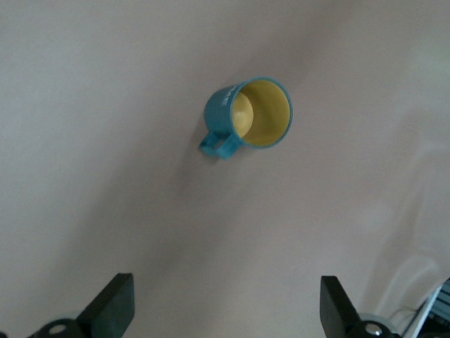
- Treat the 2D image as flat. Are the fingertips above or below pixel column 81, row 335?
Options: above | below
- above
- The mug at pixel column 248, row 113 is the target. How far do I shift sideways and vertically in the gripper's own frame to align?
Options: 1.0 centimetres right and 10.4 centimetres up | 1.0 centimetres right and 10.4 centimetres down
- 1.0 centimetres right and 10.4 centimetres up
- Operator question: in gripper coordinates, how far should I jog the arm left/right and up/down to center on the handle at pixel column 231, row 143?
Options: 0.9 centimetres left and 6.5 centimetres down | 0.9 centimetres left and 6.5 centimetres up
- 0.9 centimetres left and 6.5 centimetres up
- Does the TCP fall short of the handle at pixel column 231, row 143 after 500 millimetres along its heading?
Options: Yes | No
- No
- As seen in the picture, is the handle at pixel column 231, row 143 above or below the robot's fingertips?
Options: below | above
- above
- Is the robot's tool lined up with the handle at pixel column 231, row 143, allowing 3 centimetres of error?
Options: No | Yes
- No
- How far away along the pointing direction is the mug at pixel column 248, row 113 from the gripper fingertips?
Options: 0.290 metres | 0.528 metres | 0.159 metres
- 0.290 metres
